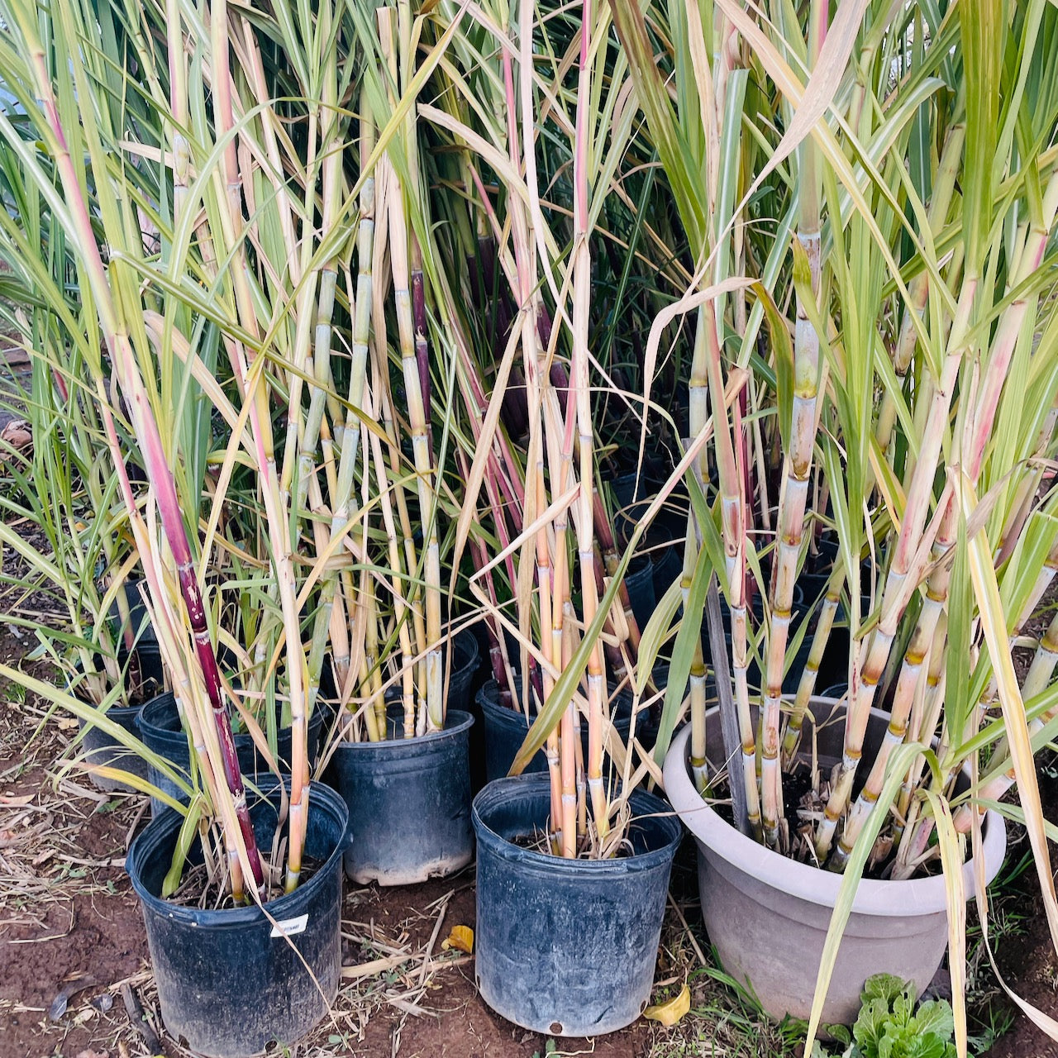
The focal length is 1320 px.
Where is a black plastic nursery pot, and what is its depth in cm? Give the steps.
Pixel: (567, 914)
Edge pixels: (546, 777), (584, 1035)
Size in pixels = sqrt((584 - 546)**2 + (1035 - 777)**2) = 261 px
True size ~ 37.3 cm
Depth = focal length * true size / size in pixels = 1320 * 37.3 / 261 = 188.6 cm
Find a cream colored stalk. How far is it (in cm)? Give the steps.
Pixel: (147, 438)
Edge pixels: (20, 7), (255, 888)
Size in pixels = sqrt((255 - 20)**2 + (888 - 7)**2) = 912 px
True size ~ 110.4 cm
Depth = focal length * true size / size in pixels = 1320 * 110.4 / 912 = 159.8 cm
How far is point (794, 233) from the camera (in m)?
1.510
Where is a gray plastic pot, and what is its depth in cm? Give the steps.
Pixel: (801, 895)
Edge pixels: (664, 784), (931, 978)
Size in pixels = sqrt((931 - 664)**2 + (978 - 784)**2) = 330 px
True size ~ 46.1 cm
Depth = focal length * true size / size in pixels = 1320 * 46.1 / 330 = 184.4 cm
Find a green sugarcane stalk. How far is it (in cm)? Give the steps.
Pixel: (420, 437)
Edge pixels: (383, 8), (441, 728)
Size in pixels = sqrt((441 - 383)**2 + (728 - 8)**2) = 722 px
True size ~ 107.4 cm
Depth = focal length * true size / size in pixels = 1320 * 107.4 / 722 = 196.4 cm
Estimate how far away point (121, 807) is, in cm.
248.6
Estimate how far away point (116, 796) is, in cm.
251.4
